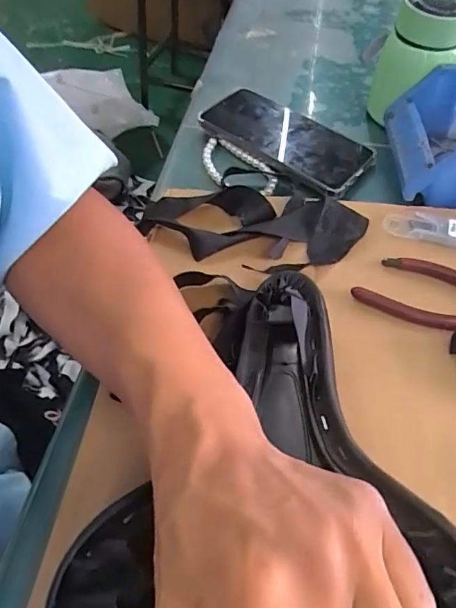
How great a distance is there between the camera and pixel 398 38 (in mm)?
406

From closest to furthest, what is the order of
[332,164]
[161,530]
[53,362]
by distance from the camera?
[161,530] → [332,164] → [53,362]

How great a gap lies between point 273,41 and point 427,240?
408mm

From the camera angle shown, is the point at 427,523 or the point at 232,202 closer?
the point at 427,523

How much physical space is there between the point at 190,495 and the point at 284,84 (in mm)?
471

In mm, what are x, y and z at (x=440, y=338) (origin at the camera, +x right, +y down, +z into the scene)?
(142, 22, 307)

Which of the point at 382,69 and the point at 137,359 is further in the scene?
the point at 382,69

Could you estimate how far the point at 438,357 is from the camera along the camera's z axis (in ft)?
0.982

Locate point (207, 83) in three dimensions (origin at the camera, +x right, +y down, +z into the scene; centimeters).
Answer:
(-2.4, -24.9, 51.2)

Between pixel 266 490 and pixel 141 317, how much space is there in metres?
0.100

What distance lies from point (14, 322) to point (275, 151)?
0.916m

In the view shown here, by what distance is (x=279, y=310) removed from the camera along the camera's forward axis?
0.282 meters

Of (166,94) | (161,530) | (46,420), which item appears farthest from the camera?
(166,94)

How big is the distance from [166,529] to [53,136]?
0.572 ft

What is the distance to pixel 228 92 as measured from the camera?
483 mm

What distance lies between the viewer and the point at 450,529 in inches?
6.98

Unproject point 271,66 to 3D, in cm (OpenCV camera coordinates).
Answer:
(5.4, -29.9, 56.4)

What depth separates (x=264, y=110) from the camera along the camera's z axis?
463mm

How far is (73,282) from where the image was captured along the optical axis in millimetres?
242

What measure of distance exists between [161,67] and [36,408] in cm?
218.6

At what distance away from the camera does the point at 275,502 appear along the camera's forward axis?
0.163 meters

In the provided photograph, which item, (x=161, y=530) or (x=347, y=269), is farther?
(x=347, y=269)

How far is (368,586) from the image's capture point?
14.9cm
